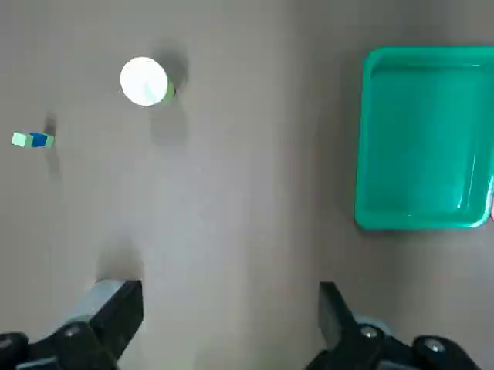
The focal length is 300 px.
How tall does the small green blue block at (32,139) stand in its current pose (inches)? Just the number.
3.0
